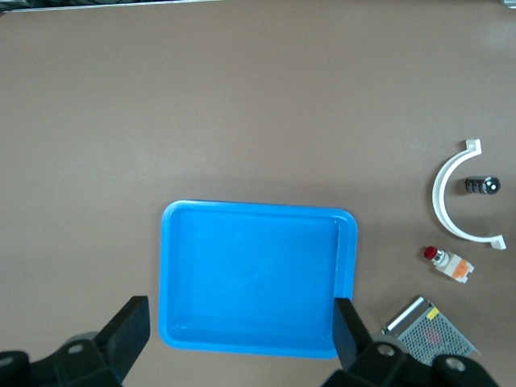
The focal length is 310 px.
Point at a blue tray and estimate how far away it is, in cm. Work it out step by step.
Position in the image: (253, 274)
Edges: (160, 273), (353, 285)
Span in the image = √((353 - 160)² + (285 - 273)²) = 193 px
Real span ≈ 33.3 cm
Depth = focal length · real span / span in the image = 310 · 33.3 / 193 = 53.5 cm
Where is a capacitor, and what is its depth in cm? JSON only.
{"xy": [477, 185], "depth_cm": 52.0}
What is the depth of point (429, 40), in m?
0.539
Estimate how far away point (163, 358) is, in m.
0.578
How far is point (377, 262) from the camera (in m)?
0.564
